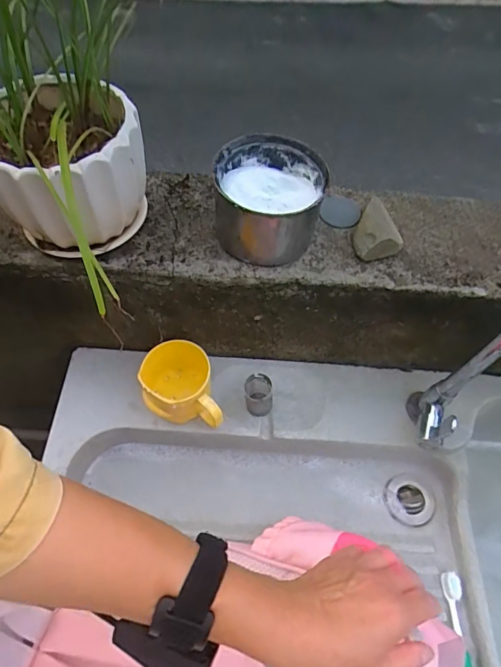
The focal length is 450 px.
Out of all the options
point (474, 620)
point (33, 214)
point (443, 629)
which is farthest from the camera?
point (474, 620)

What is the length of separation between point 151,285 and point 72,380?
0.601 ft

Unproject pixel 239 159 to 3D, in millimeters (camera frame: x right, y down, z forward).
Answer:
(-10, -165, 426)

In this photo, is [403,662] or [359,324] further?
[359,324]

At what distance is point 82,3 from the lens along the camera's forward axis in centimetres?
26.5

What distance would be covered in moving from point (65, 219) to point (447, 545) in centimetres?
51.9

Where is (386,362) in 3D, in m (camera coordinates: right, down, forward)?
(0.167, 0.036, 0.553)

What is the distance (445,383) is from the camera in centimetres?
46.7

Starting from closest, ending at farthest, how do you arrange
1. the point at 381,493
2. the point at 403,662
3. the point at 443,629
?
the point at 403,662 < the point at 443,629 < the point at 381,493

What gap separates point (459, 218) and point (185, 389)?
356 millimetres

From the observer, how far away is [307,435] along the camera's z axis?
50.8 centimetres

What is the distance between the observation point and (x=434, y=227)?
0.477m

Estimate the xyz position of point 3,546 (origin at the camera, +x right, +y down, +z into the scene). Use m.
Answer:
(-0.135, 0.117, 0.246)

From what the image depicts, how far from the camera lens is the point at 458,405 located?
54.4cm

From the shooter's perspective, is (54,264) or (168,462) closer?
(54,264)

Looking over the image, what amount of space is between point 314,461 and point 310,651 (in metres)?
0.277

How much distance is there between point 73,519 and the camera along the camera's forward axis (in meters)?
0.267

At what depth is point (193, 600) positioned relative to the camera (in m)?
0.271

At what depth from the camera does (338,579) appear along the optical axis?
320 mm

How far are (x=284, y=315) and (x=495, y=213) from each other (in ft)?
0.846

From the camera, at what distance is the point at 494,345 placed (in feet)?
1.259

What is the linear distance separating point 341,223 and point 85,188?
9.99 inches

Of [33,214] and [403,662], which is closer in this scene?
[403,662]
